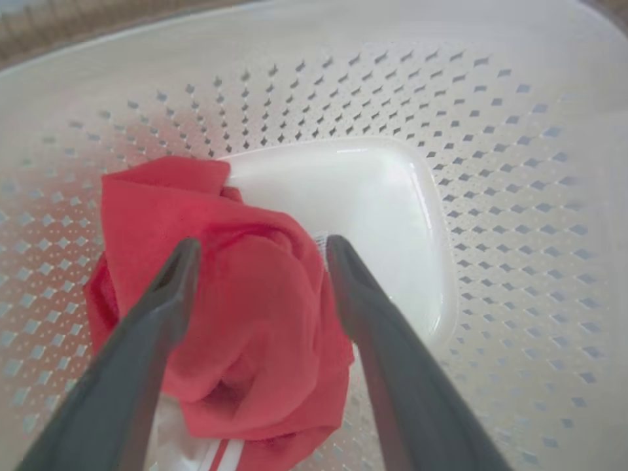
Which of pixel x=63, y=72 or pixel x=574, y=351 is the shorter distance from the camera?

pixel x=63, y=72

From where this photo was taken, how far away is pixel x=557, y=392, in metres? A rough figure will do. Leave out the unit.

0.20

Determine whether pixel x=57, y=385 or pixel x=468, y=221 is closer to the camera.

pixel x=57, y=385

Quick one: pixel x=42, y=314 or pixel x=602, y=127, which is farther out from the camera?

pixel x=602, y=127

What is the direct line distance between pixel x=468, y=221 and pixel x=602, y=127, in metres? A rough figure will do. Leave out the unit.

0.11

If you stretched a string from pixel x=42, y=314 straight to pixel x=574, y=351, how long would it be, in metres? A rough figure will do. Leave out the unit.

0.28

